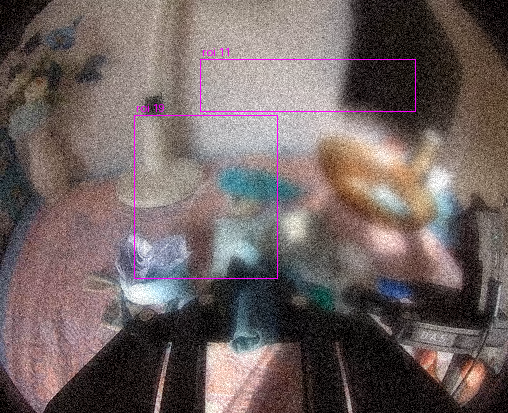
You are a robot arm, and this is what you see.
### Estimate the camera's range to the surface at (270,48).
Approximately 11.8 inches.

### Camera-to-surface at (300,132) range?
Its depth is about 18.5 inches.

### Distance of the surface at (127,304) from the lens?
About 5.6 inches.

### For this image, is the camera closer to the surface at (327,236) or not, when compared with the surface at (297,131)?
Yes.

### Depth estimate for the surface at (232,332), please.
Roughly 2.6 inches from the viewpoint.

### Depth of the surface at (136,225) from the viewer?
It's roughly 9.2 inches from the lens.

